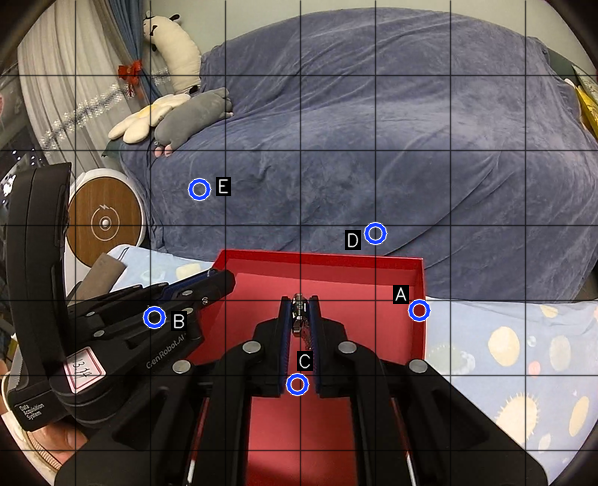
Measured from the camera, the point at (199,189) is 32.6 inches away.
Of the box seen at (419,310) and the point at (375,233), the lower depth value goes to the box seen at (419,310).
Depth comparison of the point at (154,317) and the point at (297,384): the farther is the point at (297,384).
